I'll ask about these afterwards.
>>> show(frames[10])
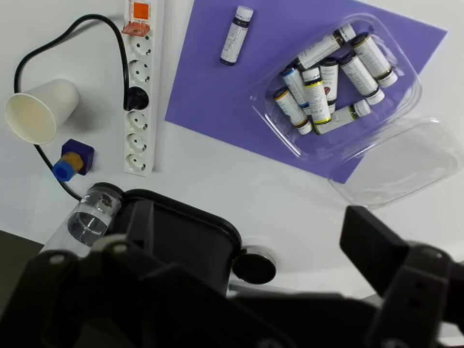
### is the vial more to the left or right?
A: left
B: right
B

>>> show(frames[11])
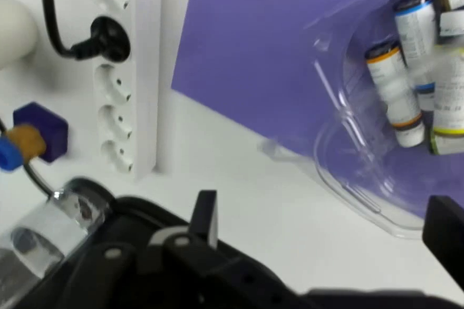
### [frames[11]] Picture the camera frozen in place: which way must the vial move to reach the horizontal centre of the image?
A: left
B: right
A

